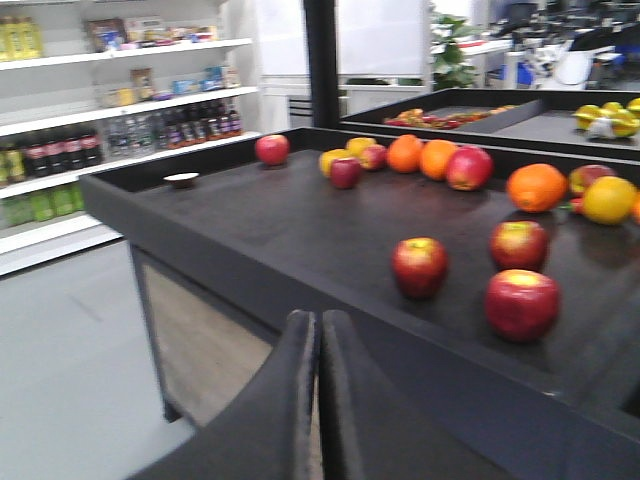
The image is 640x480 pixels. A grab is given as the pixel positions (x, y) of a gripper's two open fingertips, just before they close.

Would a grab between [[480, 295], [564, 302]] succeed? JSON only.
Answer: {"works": true}

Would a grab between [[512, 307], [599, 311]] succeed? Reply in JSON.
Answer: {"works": false, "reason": "finger_hits_object"}

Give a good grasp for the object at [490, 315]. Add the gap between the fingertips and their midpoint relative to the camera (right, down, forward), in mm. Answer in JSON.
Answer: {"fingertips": [[479, 299], [566, 310]], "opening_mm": 90, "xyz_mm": [231, 90, 562]}

